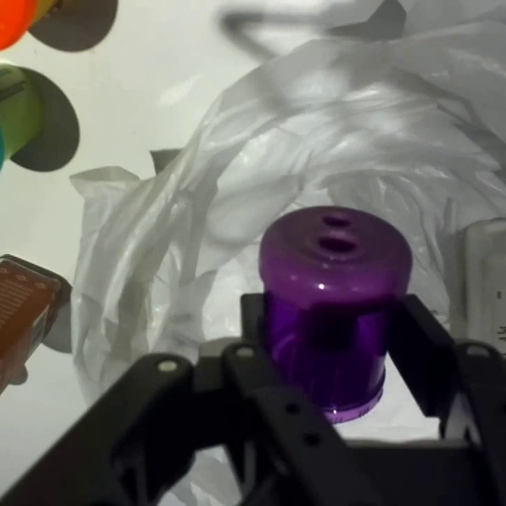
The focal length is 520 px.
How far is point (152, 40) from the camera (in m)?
0.224
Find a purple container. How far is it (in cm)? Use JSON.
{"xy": [334, 309], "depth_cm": 14.2}
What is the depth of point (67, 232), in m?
0.287
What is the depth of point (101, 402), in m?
0.105
